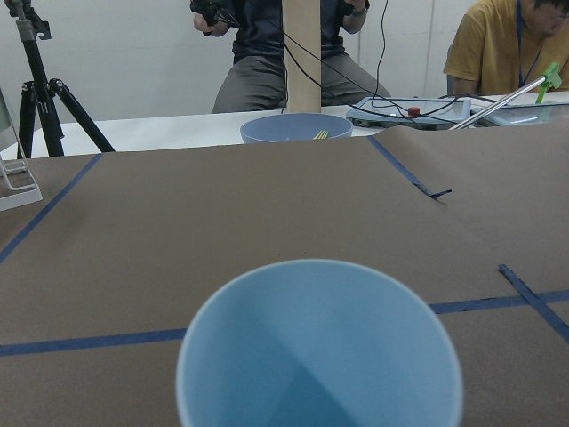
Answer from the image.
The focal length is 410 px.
Give the 3D distance separating point (307,82) and point (524,331). Tell me briefly. From point (307,82) to point (524,331) it is 39.6 in.
So how far away from us is point (307,82) in this picture? Tell me briefly. The distance from the camera to point (307,82) is 45.3 in.
For this image, determine the depth of point (276,88). Tell me briefly. Point (276,88) lies at roughly 56.3 in from the camera.
Verify: point (468,68) has smaller depth from the camera than point (524,331). No.
Say which is more distant from the camera: point (285,223) or point (208,303). Tell me briefly. Between point (208,303) and point (285,223), the one that lies farther from the camera is point (285,223).
